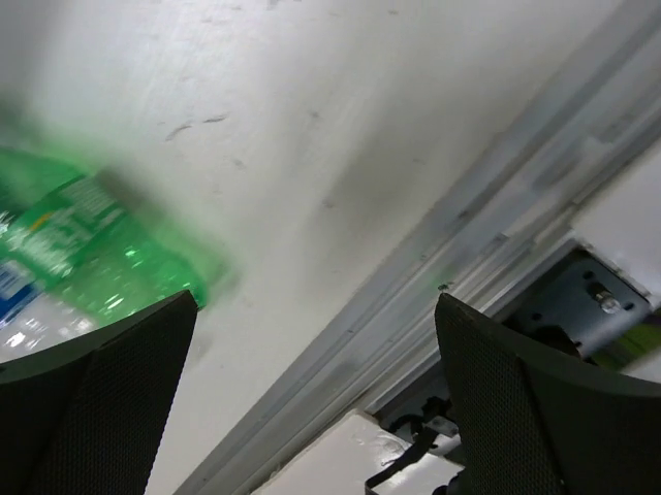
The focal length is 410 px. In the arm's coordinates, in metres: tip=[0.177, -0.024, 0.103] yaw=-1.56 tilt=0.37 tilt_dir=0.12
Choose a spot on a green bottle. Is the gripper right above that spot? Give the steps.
Green bottle: pixel (125, 273)
Spot straight below the gripper: (328, 198)
Error right in the image ≈ -0.121 m
Error up in the image ≈ -0.044 m
Image right, in the arm's axes = (cos(yaw), sin(yaw)) = (cos(-1.56), sin(-1.56)) = (0.011, -1.000)
Image up, in the arm's axes = (-sin(yaw), cos(yaw)) = (1.000, 0.011)
Move = error right * image right + error up * image up = -0.121 * (0.011, -1.000) + (-0.044) * (1.000, 0.011) = (-0.045, 0.121) m
Goal = tip + move = (0.177, -0.024) + (-0.045, 0.121) = (0.132, 0.097) m
Length of the move = sqrt((-0.045)^2 + 0.121^2) = 0.129 m
Lined up (within 0.02 m)? 0.129 >= 0.02, so no
